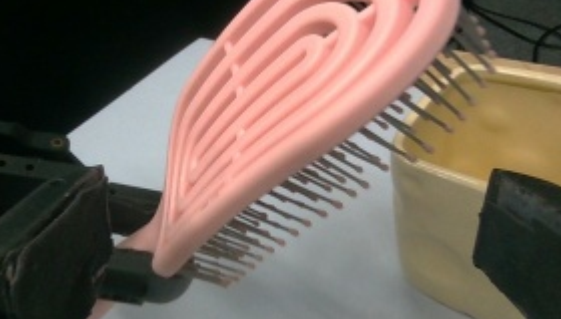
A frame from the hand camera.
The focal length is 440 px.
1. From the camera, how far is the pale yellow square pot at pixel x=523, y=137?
Looks like 0.241m.
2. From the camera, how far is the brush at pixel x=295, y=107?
Looks like 0.097m.
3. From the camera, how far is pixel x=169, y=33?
Looks like 1.288m.
